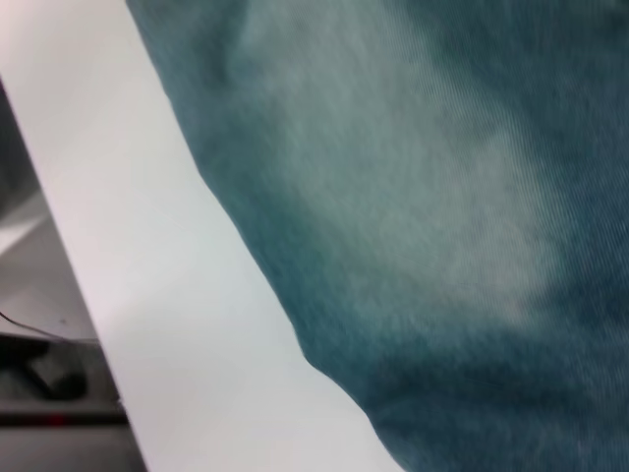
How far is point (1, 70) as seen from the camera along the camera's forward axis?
0.387 meters
